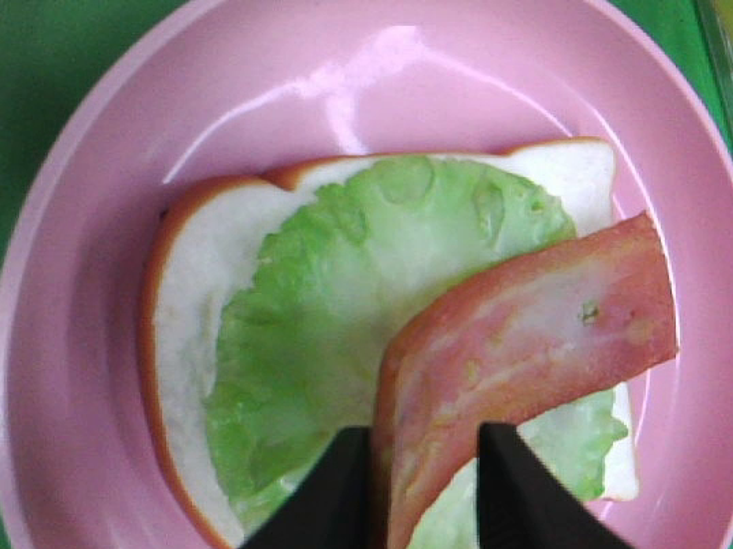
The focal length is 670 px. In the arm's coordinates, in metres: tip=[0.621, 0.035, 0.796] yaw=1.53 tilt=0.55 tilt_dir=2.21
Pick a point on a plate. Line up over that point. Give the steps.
Plate: at (256, 85)
Where the gripper would land: (414, 468)
Error right in the image ≈ -0.017 m
Error up in the image ≈ 0.079 m
Image right, in the arm's axes = (cos(yaw), sin(yaw)) = (cos(1.53), sin(1.53)) = (0.041, 0.999)
Image up, in the arm's axes = (-sin(yaw), cos(yaw)) = (-0.999, 0.041)
Move = error right × image right + error up × image up = -0.017 × (0.041, 0.999) + 0.079 × (-0.999, 0.041) = (-0.080, -0.014) m
Goal = tip + move = (0.621, 0.035) + (-0.080, -0.014) = (0.541, 0.021) m
Length of the move = √((-0.080)² + (-0.014)²) = 0.081 m
Lined up already (within 0.02 m)? 0.081 ≥ 0.02, so no
